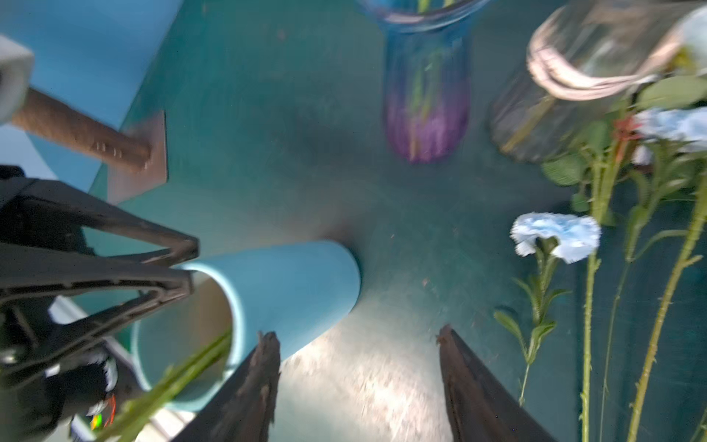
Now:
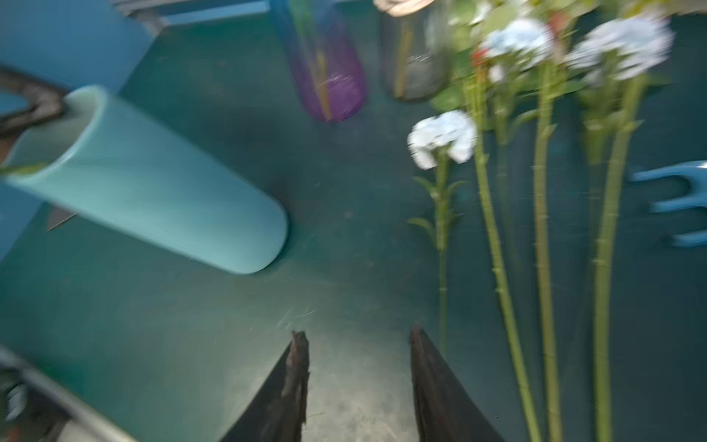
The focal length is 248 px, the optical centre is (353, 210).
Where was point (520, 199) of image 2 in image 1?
[628, 322]
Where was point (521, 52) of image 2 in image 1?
[691, 143]
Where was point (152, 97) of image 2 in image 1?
[200, 63]
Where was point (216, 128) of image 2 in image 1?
[276, 128]
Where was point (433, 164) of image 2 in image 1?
[533, 251]
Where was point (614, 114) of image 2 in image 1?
out of view
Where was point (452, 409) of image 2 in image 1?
on the gripper
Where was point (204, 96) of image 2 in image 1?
[261, 78]
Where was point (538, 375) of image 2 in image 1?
out of view
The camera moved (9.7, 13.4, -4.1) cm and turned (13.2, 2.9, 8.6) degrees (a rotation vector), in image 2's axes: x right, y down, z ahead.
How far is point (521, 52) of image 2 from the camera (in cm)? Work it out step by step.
Same point in image 1: (691, 143)
Lens distortion: small, but non-square pixels can throw off triangulation
Depth by eye: about 30.3 cm
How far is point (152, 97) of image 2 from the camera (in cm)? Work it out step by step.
Same point in image 1: (200, 63)
Lens distortion: small, but non-square pixels can throw off triangulation
Depth by eye: about 56.3 cm
